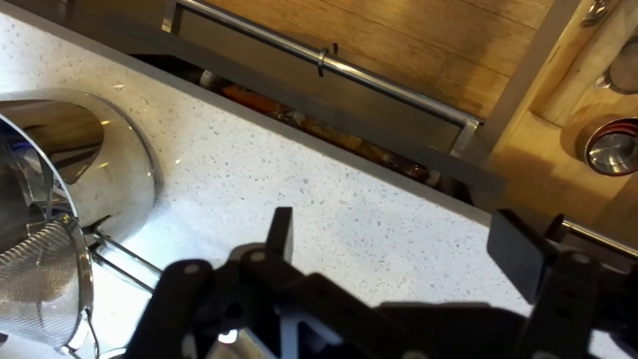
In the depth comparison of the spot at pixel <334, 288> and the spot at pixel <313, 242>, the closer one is the spot at pixel <334, 288>.
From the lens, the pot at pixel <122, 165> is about 307 mm away.
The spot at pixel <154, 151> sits 345 mm from the camera.
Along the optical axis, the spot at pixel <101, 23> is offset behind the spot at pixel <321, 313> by 290 mm.
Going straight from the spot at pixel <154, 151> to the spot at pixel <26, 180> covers 104 mm.
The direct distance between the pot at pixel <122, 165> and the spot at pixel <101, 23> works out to 173 mm.
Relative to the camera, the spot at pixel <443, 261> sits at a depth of 318 mm.
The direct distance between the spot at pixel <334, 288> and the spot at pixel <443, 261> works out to 252 mm.
